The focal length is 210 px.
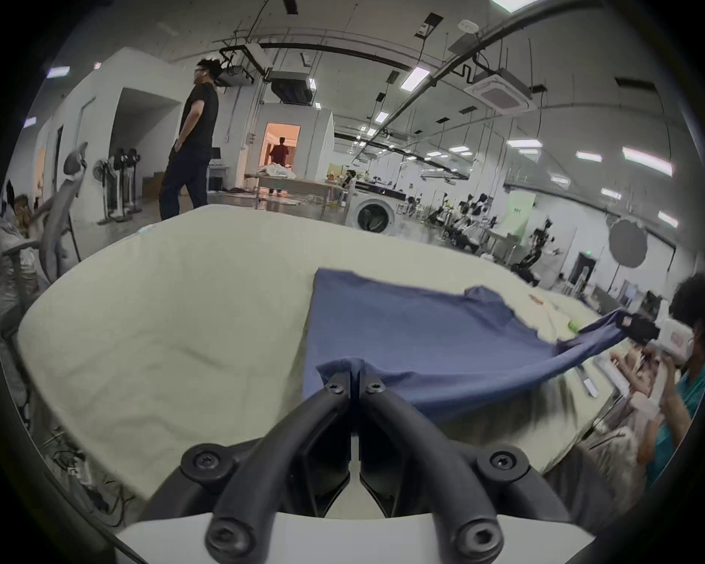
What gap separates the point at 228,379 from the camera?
0.214m

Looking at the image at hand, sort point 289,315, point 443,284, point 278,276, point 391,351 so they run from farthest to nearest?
1. point 443,284
2. point 278,276
3. point 289,315
4. point 391,351

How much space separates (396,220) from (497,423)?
2287 millimetres

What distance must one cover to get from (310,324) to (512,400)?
340mm

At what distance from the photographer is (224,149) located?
4826mm

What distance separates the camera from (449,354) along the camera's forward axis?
330mm

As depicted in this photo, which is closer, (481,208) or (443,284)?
(443,284)

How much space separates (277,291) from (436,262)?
729 mm

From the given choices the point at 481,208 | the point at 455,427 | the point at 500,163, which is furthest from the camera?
the point at 500,163

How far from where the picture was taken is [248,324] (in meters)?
0.309

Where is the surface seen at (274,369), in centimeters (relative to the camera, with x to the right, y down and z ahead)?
(-10.2, 11.5, 25.2)

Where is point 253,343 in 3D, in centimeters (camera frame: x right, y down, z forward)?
(-14.4, 9.0, 28.0)

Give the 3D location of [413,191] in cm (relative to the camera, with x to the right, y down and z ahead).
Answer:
(239.5, -352.8, 758.1)

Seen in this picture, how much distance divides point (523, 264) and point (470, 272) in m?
4.072

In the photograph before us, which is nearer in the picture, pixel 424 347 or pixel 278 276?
pixel 424 347

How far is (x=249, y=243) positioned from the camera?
0.602m

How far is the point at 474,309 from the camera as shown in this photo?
49.8 cm

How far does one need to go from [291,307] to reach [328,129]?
24.296 ft

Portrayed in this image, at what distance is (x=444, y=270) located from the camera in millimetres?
827

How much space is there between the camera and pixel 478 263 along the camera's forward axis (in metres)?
1.137

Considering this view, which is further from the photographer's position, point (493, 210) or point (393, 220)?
point (493, 210)

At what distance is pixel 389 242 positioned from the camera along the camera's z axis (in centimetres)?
101.0

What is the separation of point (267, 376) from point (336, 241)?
2.127 ft
